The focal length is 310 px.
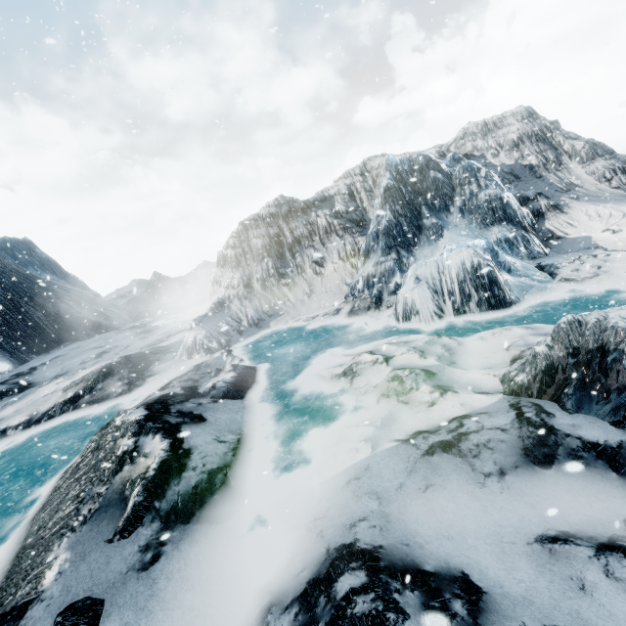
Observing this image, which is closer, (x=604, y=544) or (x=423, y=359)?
(x=604, y=544)

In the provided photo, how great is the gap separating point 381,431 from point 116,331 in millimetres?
24040

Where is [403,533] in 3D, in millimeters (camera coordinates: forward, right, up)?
(3146, 910, -2217)

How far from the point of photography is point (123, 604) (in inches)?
128

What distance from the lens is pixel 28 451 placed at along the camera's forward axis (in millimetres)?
8727

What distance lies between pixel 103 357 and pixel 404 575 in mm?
17847

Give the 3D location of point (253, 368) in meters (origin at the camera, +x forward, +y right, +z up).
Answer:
(8.66, -1.64, -1.53)

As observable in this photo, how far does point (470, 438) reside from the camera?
385cm

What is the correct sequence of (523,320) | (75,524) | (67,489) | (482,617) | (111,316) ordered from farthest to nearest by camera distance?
(111,316) > (523,320) > (67,489) > (75,524) > (482,617)

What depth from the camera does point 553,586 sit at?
7.92 feet

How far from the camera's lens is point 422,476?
3705 mm

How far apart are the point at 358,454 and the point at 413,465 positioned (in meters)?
0.82

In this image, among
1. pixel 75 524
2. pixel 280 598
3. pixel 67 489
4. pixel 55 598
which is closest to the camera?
pixel 280 598

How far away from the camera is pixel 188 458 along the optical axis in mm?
5051

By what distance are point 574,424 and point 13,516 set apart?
9337mm

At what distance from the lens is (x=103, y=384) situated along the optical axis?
10.9m

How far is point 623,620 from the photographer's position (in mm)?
2104

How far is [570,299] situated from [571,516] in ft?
20.2

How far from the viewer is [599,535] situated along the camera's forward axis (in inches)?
105

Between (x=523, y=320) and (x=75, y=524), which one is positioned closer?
(x=75, y=524)

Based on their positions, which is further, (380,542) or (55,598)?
(55,598)

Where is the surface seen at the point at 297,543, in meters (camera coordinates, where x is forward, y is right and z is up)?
(3.57, -0.17, -2.63)

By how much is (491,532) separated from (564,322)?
9.15ft
